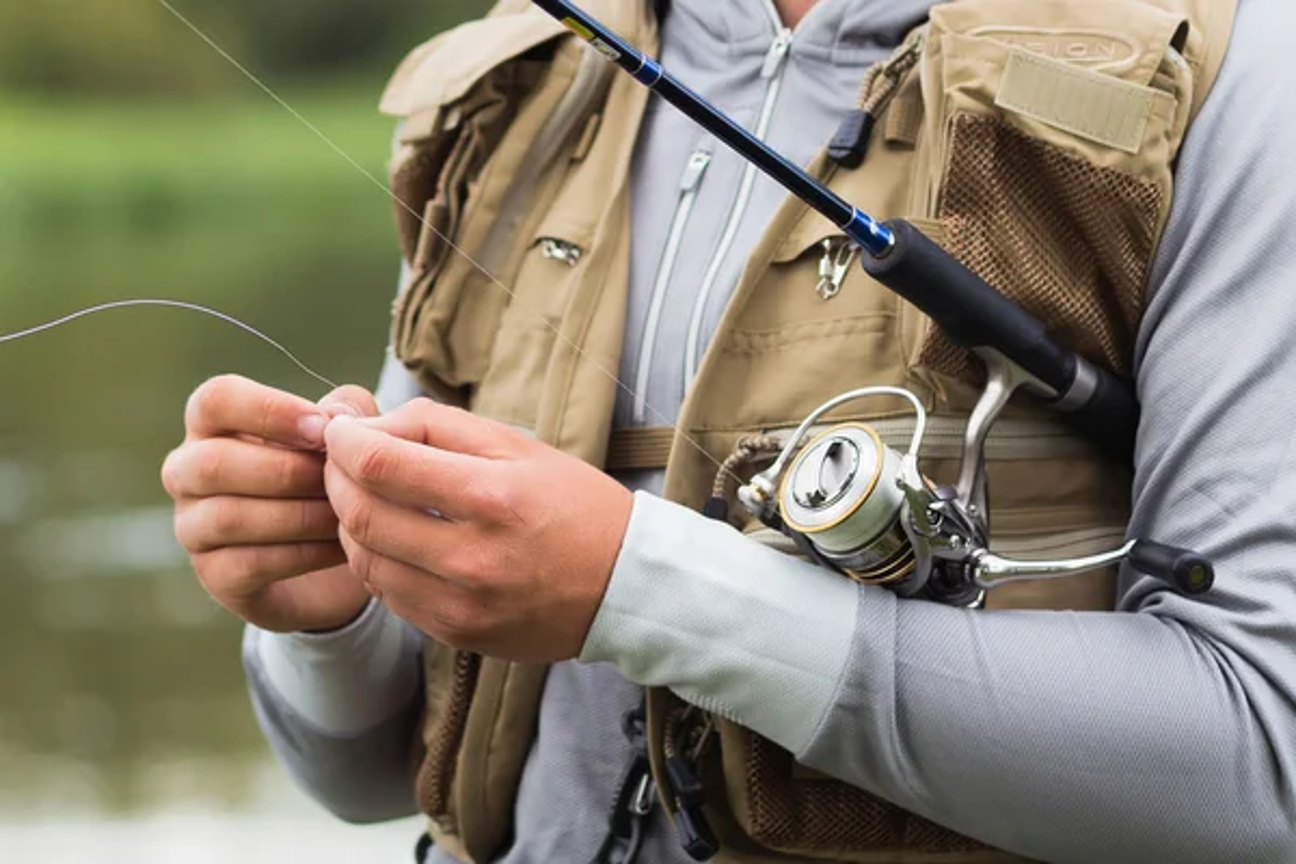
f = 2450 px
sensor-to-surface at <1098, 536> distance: 31.6 inches
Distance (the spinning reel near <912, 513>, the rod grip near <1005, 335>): 2.7 inches
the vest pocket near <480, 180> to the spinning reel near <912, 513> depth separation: 6.4 inches
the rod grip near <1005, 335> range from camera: 30.1 inches
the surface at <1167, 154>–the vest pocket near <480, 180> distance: 10.3 inches
